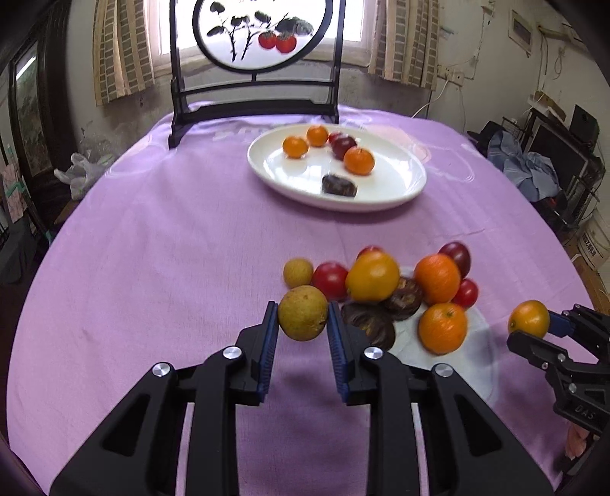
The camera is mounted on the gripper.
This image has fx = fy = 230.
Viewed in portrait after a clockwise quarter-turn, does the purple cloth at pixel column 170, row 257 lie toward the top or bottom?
Top
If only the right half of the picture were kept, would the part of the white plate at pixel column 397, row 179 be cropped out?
No
